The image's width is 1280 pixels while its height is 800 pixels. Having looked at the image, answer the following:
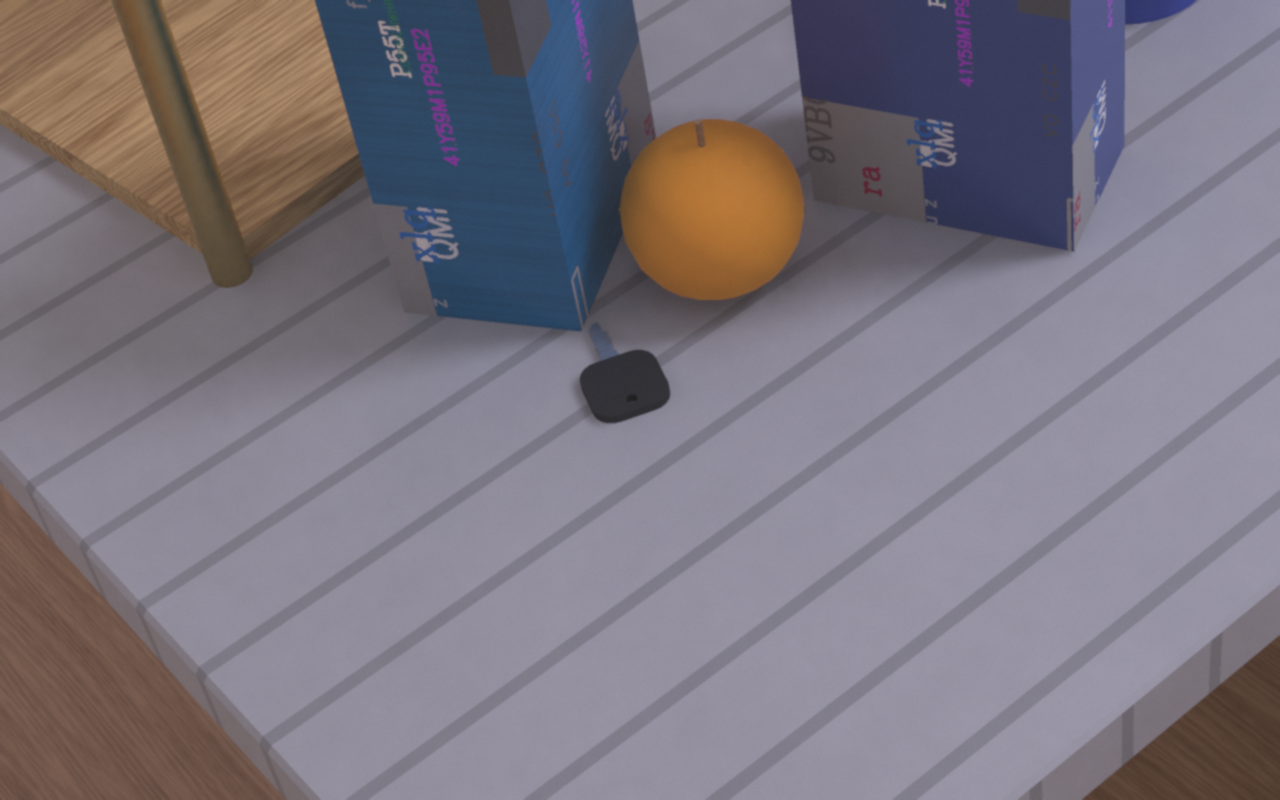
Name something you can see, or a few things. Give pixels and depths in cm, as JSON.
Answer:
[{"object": "key", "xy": [622, 381], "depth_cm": 82.5}]

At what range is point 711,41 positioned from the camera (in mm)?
954

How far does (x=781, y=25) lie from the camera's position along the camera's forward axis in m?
0.955

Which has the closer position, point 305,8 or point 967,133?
point 967,133

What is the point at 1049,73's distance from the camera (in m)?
0.791

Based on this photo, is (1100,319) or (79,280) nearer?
(1100,319)

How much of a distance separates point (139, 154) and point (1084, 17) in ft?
1.207

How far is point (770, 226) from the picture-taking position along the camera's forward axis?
2.679 feet

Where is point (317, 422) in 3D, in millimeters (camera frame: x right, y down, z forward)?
(-110, 8, 837)

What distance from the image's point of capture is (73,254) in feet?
3.010

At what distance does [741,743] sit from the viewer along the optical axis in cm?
71.9

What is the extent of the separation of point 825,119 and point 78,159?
29.5 cm

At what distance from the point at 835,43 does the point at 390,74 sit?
0.151m

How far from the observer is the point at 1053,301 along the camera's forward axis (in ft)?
2.718

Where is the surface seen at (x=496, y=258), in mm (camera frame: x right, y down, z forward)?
(-49, -48, 834)

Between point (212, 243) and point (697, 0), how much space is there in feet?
0.742

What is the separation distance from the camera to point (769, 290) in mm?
851
